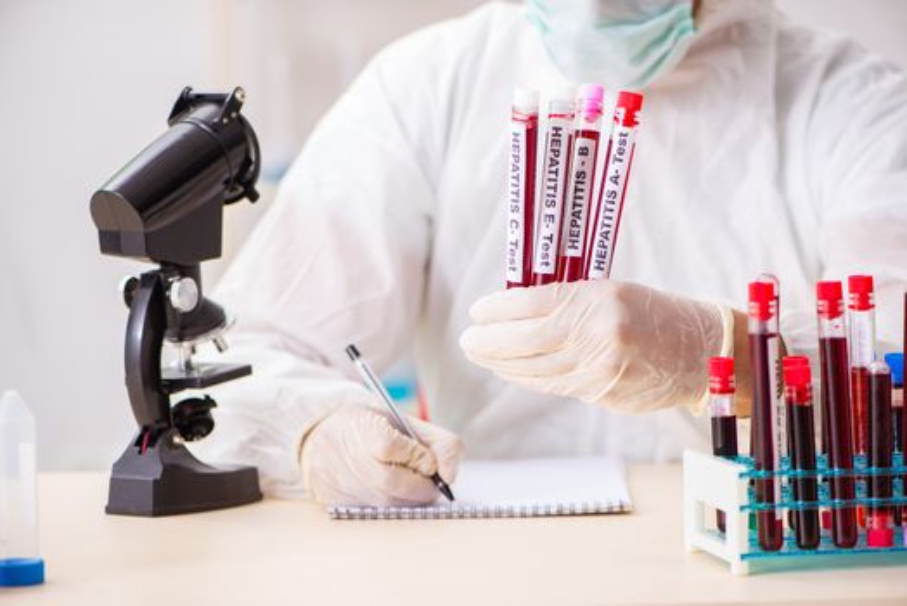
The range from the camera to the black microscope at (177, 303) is 4.0 feet.
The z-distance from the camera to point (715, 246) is 5.0 feet.
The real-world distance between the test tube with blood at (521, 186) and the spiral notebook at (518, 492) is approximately 0.9 feet.
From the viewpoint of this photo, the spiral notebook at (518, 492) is 4.2 feet away.
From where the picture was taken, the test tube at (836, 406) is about 3.5 feet away.
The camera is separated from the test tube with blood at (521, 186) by 3.6 feet.
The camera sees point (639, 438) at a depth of 5.0 feet.
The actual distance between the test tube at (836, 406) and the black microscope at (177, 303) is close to 1.4 feet.
